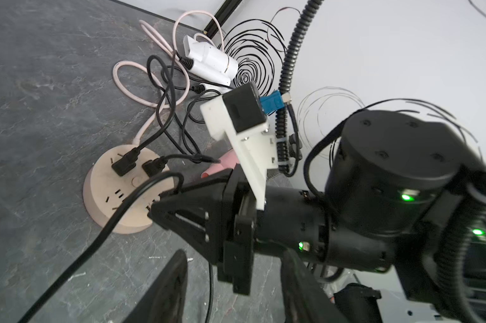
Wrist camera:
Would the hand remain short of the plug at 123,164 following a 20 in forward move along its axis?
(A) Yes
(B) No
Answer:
B
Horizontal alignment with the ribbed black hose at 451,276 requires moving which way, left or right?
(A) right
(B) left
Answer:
A
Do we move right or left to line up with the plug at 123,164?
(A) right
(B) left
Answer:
B
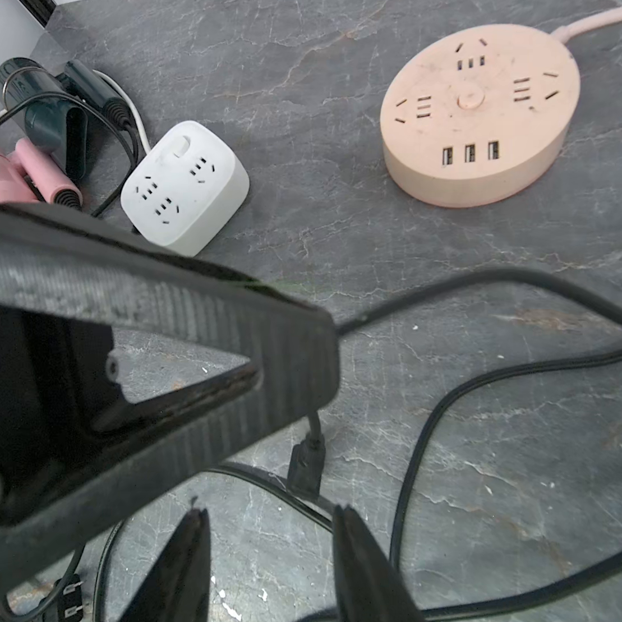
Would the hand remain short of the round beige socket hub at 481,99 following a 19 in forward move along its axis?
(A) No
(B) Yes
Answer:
A
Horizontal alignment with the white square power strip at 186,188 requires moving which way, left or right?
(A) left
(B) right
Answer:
A
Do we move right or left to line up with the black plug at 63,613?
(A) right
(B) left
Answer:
B
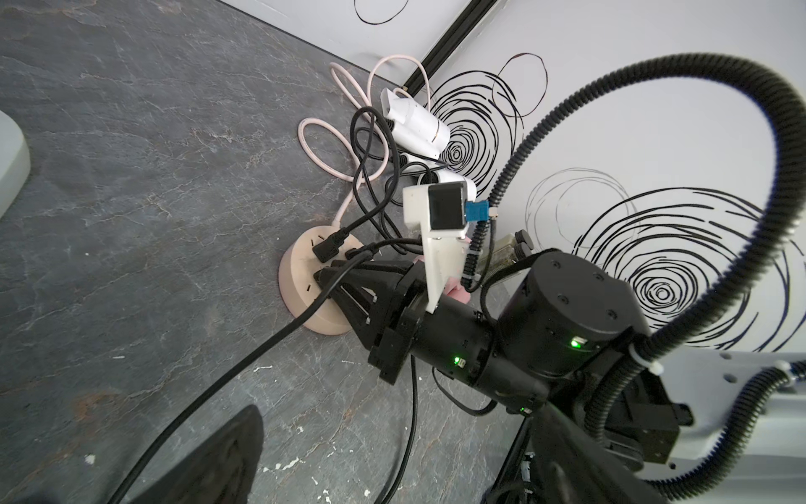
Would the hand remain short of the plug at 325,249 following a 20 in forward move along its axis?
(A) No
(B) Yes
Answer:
A
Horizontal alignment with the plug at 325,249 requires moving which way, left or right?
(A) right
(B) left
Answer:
B
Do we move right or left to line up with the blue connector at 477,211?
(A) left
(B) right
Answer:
B
